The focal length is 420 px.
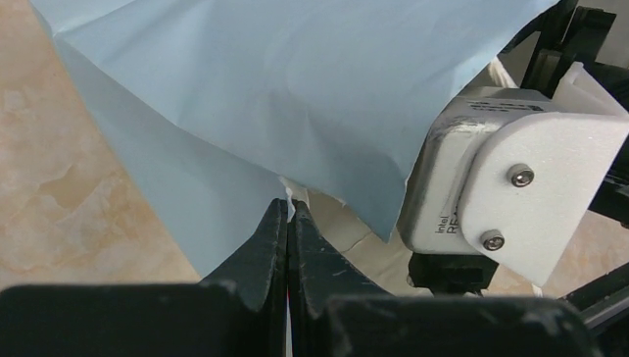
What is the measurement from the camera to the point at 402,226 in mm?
116

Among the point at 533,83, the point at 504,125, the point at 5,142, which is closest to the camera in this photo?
the point at 504,125

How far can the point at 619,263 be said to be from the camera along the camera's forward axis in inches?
20.95

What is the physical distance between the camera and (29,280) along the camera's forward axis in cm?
29.5

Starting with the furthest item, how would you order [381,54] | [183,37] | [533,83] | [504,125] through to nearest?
1. [183,37]
2. [533,83]
3. [381,54]
4. [504,125]

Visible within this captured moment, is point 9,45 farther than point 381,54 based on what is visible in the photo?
Yes

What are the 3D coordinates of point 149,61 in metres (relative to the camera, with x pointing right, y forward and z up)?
(-0.067, 0.164, 0.047)

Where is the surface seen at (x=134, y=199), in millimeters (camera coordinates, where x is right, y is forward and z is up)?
(-143, 329, -17)

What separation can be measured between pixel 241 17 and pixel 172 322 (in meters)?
0.151

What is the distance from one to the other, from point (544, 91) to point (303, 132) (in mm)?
81

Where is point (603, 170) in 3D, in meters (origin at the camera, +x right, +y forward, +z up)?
(0.068, 0.104, 0.002)

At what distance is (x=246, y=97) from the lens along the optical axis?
14.3 cm

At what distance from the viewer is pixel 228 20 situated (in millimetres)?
164

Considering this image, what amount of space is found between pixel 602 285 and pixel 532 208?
0.509m

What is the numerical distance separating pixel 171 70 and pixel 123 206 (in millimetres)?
201

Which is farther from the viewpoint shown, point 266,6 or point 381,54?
point 266,6

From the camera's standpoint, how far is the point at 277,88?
0.444 ft

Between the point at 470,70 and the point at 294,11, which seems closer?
the point at 470,70

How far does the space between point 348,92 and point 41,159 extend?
286 millimetres

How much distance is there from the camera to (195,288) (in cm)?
3.3

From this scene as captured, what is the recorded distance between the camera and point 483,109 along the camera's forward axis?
0.349ft

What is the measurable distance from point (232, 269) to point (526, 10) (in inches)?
4.00

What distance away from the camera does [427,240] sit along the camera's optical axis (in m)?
0.113
